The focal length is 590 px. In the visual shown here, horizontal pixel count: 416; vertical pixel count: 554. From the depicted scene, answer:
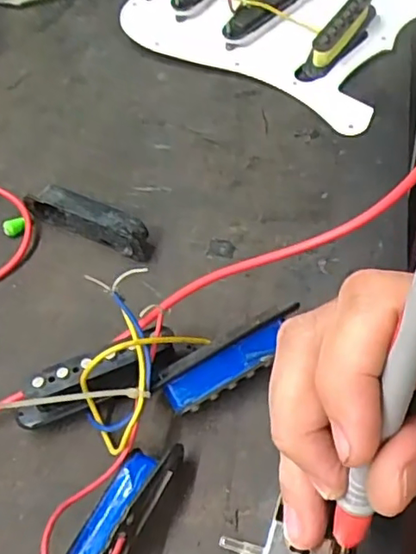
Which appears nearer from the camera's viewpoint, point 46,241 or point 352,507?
point 352,507

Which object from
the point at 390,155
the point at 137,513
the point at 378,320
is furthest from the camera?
the point at 390,155

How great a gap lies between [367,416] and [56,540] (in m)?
0.140

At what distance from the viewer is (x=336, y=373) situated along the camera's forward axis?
6.35 inches

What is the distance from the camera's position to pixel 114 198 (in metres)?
0.344

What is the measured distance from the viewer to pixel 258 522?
0.735 feet

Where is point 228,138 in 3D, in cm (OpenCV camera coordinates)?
(1.3, -8.6, 36.6)

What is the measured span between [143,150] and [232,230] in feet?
0.288

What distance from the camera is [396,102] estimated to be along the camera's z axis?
0.368 meters

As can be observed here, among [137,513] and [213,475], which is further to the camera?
[213,475]

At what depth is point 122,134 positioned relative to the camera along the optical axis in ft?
1.239

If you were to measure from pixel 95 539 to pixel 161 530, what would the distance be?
2.5 cm

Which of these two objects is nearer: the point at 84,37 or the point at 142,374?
the point at 142,374

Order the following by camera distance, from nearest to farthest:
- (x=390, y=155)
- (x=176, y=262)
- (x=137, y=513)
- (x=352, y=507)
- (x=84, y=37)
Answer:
(x=352, y=507)
(x=137, y=513)
(x=176, y=262)
(x=390, y=155)
(x=84, y=37)

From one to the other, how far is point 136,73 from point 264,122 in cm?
10.8

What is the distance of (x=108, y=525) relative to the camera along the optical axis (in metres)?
0.216

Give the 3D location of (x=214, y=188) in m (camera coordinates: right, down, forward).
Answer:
(0.004, -0.051, 0.343)

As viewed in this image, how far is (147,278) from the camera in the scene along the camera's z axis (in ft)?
0.998

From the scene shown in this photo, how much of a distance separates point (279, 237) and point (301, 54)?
6.15 inches

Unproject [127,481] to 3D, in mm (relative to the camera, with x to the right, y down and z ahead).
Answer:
(-31, 79, 226)

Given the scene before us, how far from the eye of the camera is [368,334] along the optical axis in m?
0.159

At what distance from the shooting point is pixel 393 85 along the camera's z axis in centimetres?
37.6

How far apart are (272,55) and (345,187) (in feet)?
0.404
